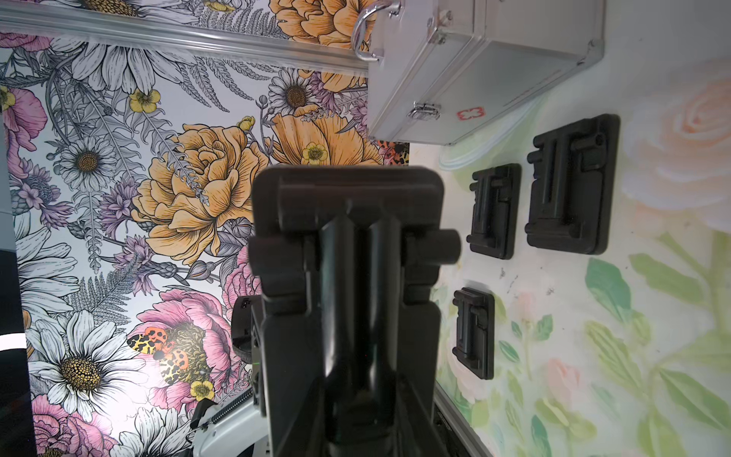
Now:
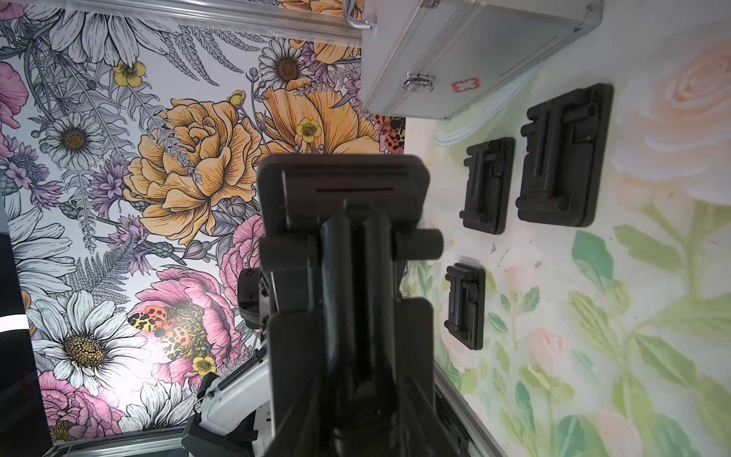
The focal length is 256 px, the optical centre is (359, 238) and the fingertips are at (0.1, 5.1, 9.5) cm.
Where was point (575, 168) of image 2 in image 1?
[585, 196]
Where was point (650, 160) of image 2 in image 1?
[662, 189]
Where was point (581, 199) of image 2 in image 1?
[593, 226]
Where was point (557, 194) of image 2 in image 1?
[568, 220]
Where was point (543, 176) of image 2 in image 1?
[552, 203]
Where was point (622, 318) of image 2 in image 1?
[644, 352]
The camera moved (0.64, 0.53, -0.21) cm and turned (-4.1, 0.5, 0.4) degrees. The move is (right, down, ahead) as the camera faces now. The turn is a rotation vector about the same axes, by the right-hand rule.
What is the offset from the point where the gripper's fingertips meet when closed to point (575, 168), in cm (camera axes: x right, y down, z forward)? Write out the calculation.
Same point in image 1: (585, 196)
Lens distortion: small
With the camera's turn undone = (585, 196) rotated by (4.1, -0.5, -0.4) degrees = (584, 176)
Parallax in x = 584 - 575 = 9 px, too small to triangulate
Estimated depth ≈ 23.0 cm
Right of the camera ≈ 19.5 cm
Down from the camera ≈ -5.9 cm
From the fingertips = (right, down, depth) - fingertips = (19.5, -5.9, 23.0) - (0.1, 5.1, 9.5) = (19.4, -11.0, 13.5) cm
Would closing now pinch that exact spot? no
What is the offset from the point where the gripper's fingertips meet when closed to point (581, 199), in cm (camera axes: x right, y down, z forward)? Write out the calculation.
Same point in image 1: (593, 226)
Lens distortion: small
With the camera's turn undone = (593, 226) rotated by (4.1, -0.5, -0.4) degrees = (590, 206)
Parallax in x = 590 - 581 = 9 px, too small to triangulate
Estimated depth ≈ 22.6 cm
Right of the camera ≈ 19.7 cm
Down from the camera ≈ -3.3 cm
From the fingertips = (right, down, depth) - fingertips = (19.7, -3.3, 22.6) - (0.1, 5.1, 9.5) = (19.6, -8.4, 13.1) cm
Would closing now pinch that exact spot? no
